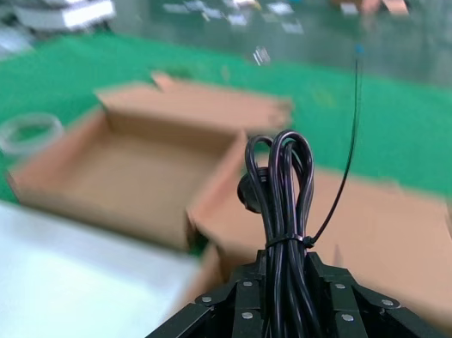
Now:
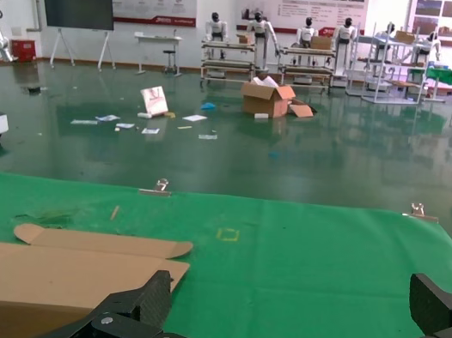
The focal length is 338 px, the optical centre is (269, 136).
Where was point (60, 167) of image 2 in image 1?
hidden
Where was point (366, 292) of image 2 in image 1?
[449, 154]
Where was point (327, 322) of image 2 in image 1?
[411, 168]
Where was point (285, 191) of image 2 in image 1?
hidden
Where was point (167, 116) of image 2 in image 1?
[251, 4]
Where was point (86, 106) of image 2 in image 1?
out of view
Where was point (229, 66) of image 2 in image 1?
out of view
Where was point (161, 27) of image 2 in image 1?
out of view
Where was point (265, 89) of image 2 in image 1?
out of view
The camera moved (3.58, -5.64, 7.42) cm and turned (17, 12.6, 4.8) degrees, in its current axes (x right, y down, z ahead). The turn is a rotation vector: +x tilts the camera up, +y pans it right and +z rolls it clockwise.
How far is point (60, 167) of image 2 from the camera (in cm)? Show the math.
Same point in image 1: hidden, so can't triangulate
Depth by eye ~ 259.7 cm
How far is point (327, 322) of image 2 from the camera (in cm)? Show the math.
Same point in image 1: (411, 168)
Lens distortion: small
Corrected for the turn = (411, 168) rotated by (-17, -12.6, -4.8) degrees = (342, 260)
Parallax in y = 260 - 322 = -62 px
Pixels from centre = 260 - 136 = 124 px
Depth = (focal length * move down - pixels from centre * move ahead) / parallax = (338 * (-5.64) - 124 * 7.42) / (-62) = (-1906.32 - 920.08) / (-62) = -2826.4 / (-62) = 45.6 cm
